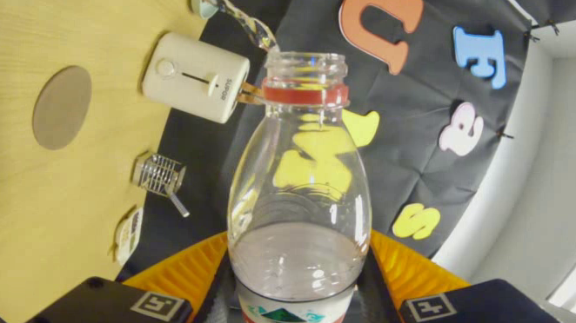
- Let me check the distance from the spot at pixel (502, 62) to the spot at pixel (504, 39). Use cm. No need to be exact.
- 13 centimeters
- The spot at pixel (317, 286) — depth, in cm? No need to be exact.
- 10 centimeters
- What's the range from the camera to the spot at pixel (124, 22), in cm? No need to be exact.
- 24 centimeters
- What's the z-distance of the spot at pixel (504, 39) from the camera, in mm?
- 926 millimeters
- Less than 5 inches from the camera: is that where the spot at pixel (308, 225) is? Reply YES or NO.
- YES
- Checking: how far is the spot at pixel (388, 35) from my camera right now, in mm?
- 796 millimeters
